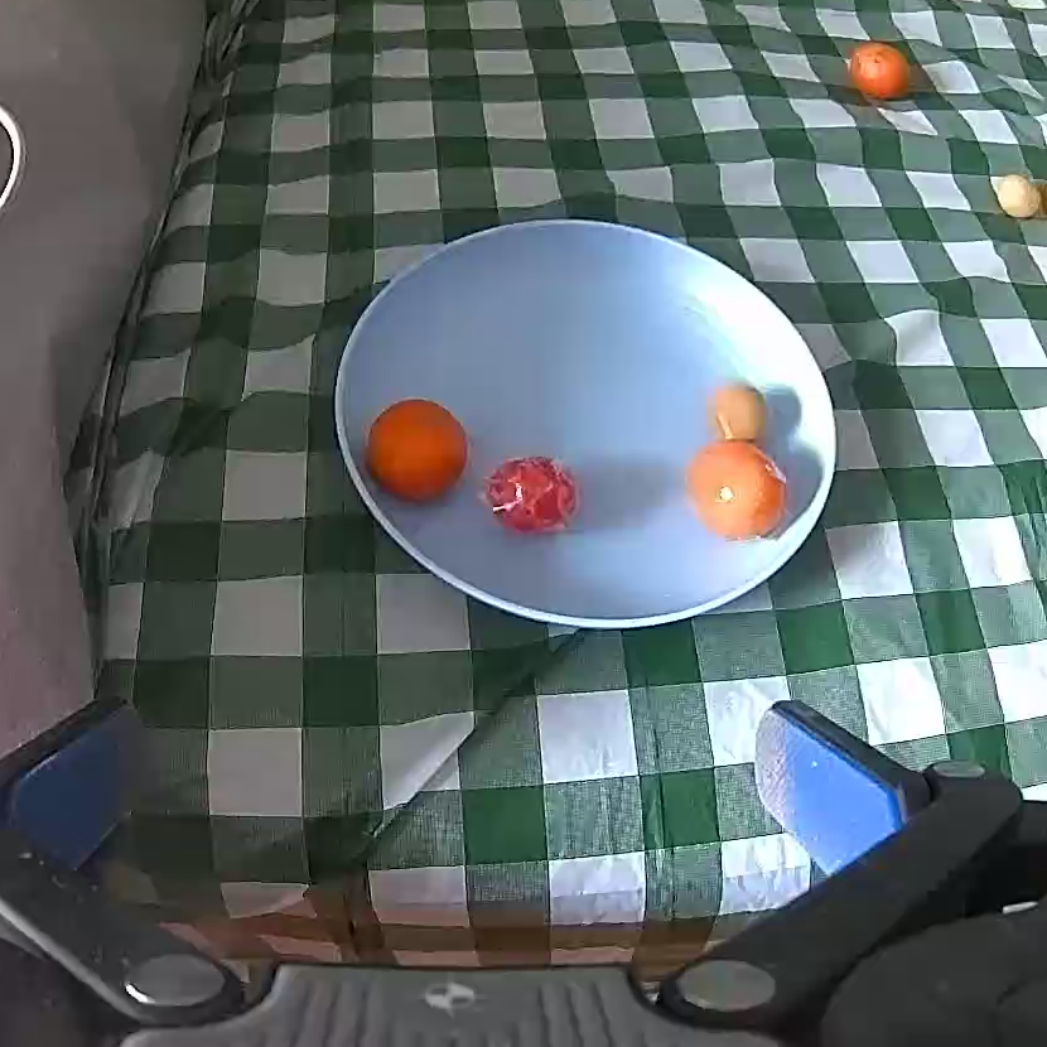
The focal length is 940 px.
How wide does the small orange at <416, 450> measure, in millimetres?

Somewhere near 36 mm.

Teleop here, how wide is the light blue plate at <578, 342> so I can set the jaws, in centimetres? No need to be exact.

About 19 cm across.

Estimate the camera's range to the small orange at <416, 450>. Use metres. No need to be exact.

Looks like 0.33 m.

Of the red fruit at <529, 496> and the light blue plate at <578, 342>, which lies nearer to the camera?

The red fruit is the nearer one.

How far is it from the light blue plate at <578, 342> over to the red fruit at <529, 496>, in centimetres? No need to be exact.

It's about 9 cm.

